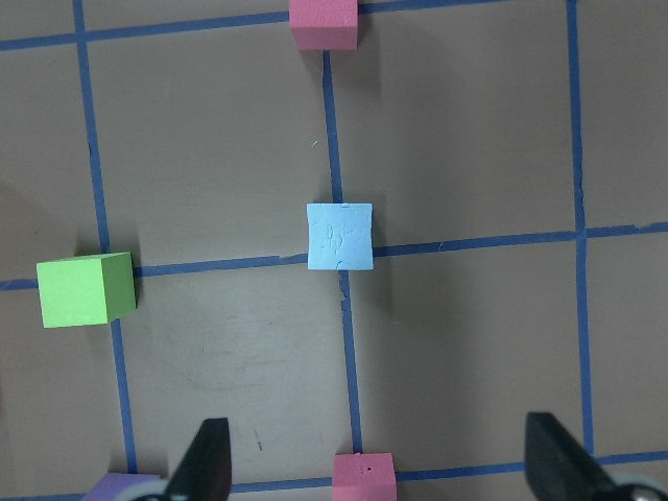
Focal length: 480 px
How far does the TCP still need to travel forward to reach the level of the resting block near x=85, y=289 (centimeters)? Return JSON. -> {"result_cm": 27.6}
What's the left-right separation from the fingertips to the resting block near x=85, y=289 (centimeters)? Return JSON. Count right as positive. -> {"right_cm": -24.2}
